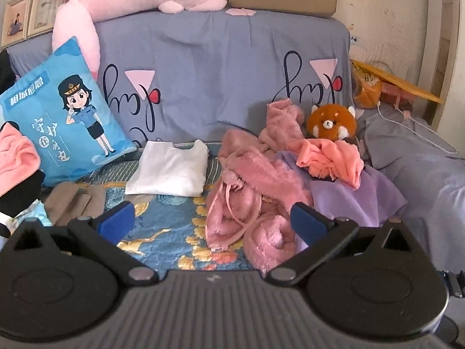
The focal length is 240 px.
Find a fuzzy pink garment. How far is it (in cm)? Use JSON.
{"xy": [326, 158], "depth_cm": 53.7}
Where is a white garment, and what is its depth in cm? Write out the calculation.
Location: (167, 170)
Endpoints: (138, 166), (206, 168)
Span in the image = sqrt((206 - 138)**2 + (168 - 166)**2) = 68 px
Real span ~ 19.8 cm
Distance from the camera = focal length * real span / span in the image = 240 * 19.8 / 68 = 69.9 cm
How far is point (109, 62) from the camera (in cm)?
72.6
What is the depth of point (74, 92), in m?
0.619
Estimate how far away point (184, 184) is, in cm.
62.2
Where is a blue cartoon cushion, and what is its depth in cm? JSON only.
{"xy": [57, 105], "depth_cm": 59.6}
